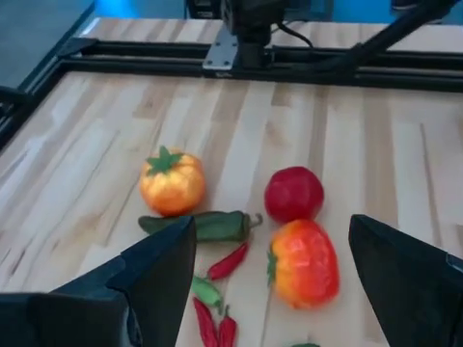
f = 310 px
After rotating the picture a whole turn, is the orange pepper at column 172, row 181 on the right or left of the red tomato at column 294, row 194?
left
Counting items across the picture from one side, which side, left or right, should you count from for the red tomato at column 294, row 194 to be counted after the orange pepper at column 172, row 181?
left
